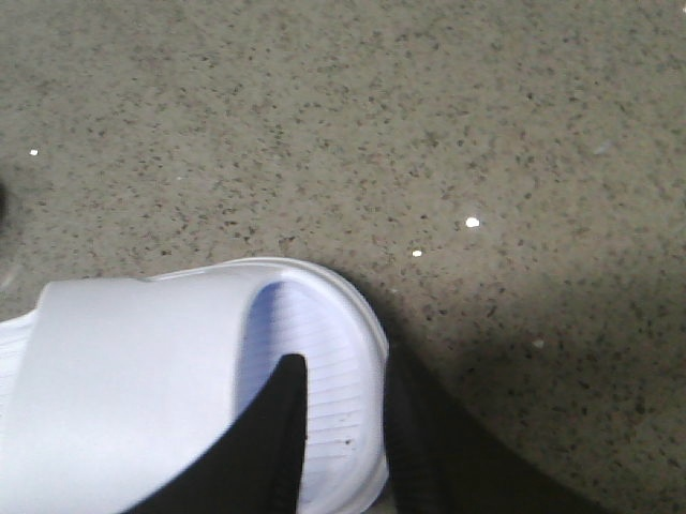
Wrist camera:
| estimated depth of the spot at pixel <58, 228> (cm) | 28.7 |
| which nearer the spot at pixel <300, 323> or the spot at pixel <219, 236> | spot at pixel <300, 323> |
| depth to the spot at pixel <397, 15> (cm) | 26.0 |
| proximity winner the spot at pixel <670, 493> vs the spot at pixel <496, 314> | spot at pixel <670, 493> |
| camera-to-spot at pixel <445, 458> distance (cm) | 7.3 |
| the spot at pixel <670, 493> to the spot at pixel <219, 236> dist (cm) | 19.5 |
